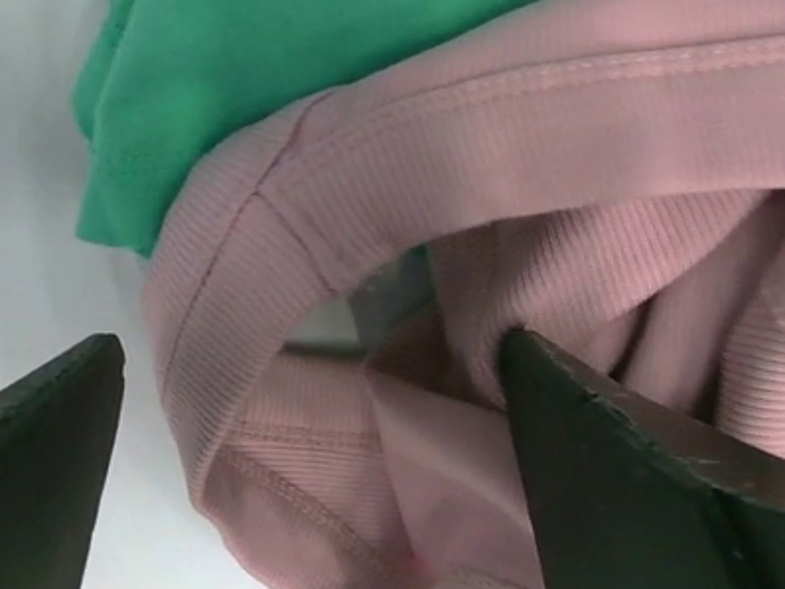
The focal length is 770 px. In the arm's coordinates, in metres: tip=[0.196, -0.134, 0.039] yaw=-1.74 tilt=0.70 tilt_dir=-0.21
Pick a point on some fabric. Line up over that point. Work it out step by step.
Fabric: pixel (671, 168)
Going straight down, the gripper lands at: (308, 311)
Gap right in the picture ≈ 0.058 m
Gap up in the picture ≈ 0.036 m
Picture right, in the arm's axes = (cos(yaw), sin(yaw)) = (cos(-1.74), sin(-1.74)) = (-0.168, -0.986)
Picture up, in the arm's axes = (-sin(yaw), cos(yaw)) = (0.986, -0.168)
Move = gap right × picture right + gap up × picture up = 0.058 × (-0.168, -0.986) + 0.036 × (0.986, -0.168) = (0.026, -0.063) m
Goal = tip + move = (0.196, -0.134) + (0.026, -0.063) = (0.222, -0.197) m
Length of the move = √(0.026² + (-0.063)²) = 0.068 m
Lined up already (within 0.02 m)? 0.068 ≥ 0.02, so no
